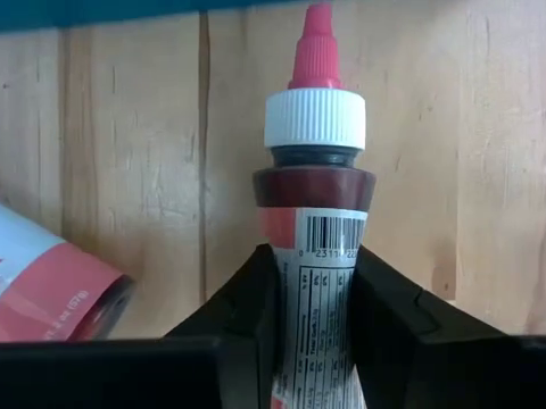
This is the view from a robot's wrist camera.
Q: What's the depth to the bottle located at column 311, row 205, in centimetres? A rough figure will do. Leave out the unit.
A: 8
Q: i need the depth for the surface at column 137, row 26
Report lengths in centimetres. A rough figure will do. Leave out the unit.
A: 11
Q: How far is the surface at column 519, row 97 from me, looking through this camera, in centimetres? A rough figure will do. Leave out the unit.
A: 12
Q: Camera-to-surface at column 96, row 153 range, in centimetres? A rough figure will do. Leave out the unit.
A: 12
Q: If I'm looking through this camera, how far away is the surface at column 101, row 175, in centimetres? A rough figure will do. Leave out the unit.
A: 12
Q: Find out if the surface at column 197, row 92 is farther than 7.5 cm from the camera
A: yes
